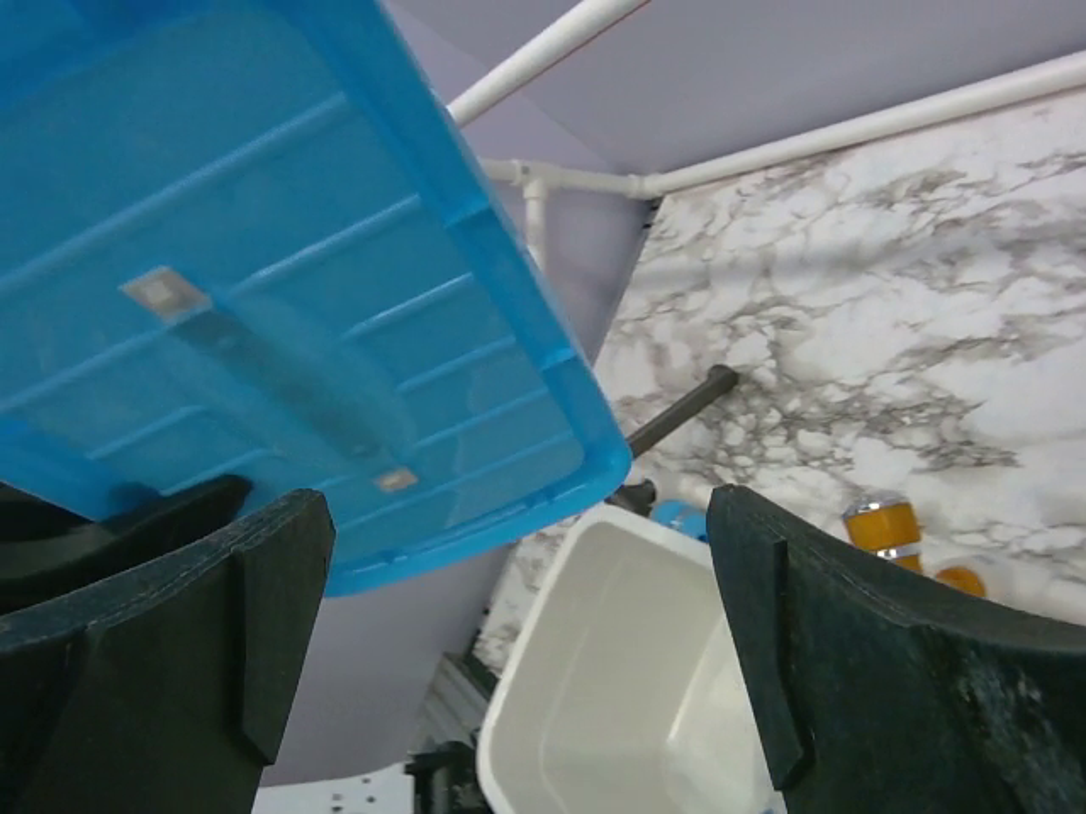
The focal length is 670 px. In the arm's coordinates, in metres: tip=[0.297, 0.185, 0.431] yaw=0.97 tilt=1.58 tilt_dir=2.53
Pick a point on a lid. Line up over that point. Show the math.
Lid: pixel (268, 280)
Where the gripper would land: right of the picture
Gap right in the picture ≈ -0.085 m
Gap up in the picture ≈ 0.115 m
Picture right, in the arm's axes = (cos(yaw), sin(yaw)) = (cos(0.97), sin(0.97)) = (0.565, 0.825)
Picture up, in the arm's axes = (-sin(yaw), cos(yaw)) = (-0.825, 0.565)
Move = gap right · picture right + gap up · picture up = -0.085 · (0.565, 0.825) + 0.115 · (-0.825, 0.565) = (-0.143, -0.005) m
Target = tip + move = (0.297, 0.185) + (-0.143, -0.005) = (0.154, 0.180) m
Distance to move = √((-0.143)² + (-0.005)²) = 0.143 m
Lined up before moving (within 0.02 m)? 0.143 ≥ 0.02, so no
